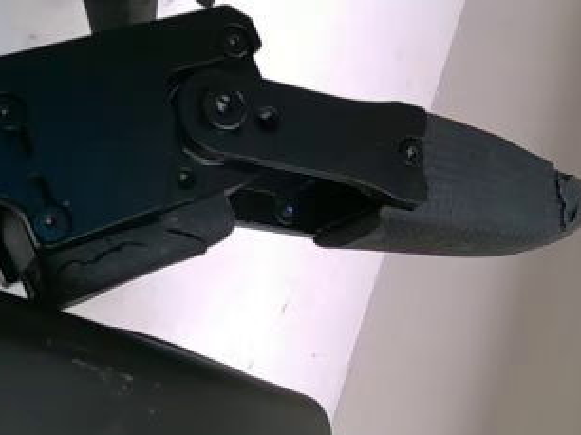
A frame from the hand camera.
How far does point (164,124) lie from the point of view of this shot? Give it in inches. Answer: ~3.4 inches
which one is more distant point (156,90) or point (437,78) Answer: point (437,78)
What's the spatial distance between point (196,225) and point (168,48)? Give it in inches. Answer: ~0.8 inches
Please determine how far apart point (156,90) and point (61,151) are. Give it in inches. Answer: ~0.5 inches
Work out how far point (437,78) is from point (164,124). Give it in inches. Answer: ~24.0 inches
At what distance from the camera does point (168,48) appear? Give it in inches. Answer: ~3.5 inches
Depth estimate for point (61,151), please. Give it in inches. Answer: ~3.2 inches
